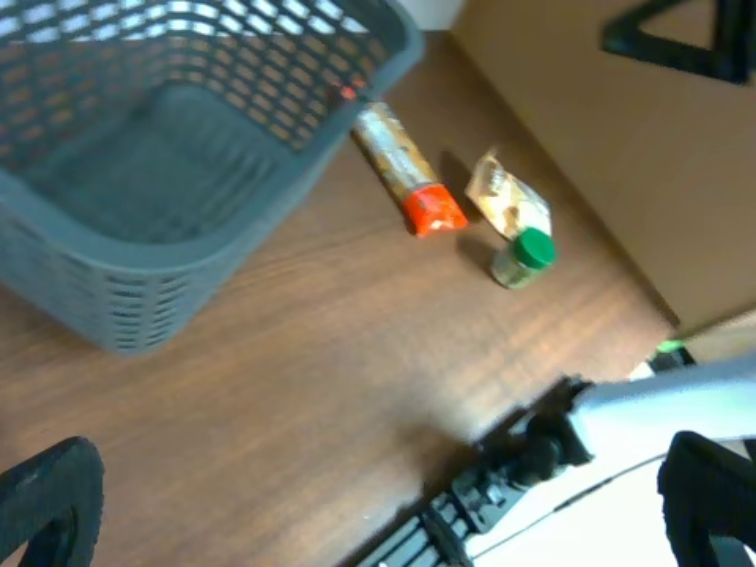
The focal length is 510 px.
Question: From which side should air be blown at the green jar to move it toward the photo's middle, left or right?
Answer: right

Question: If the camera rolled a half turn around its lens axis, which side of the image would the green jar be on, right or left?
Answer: left

